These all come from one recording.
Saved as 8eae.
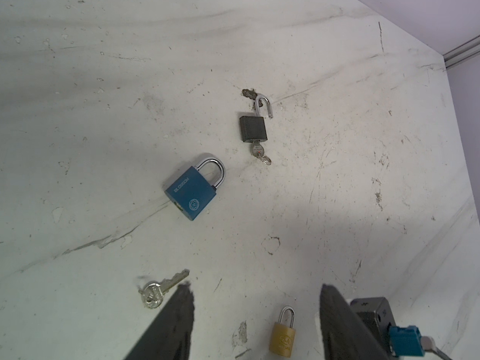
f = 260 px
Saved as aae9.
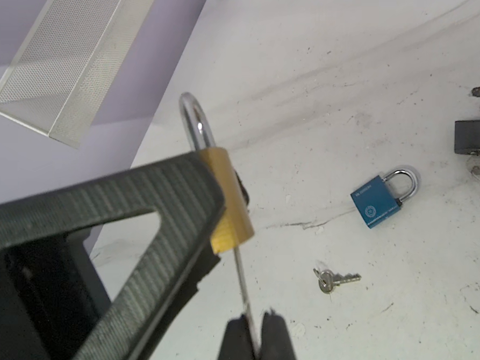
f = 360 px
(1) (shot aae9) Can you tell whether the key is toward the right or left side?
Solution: right
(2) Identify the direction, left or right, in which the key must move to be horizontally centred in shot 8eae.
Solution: right
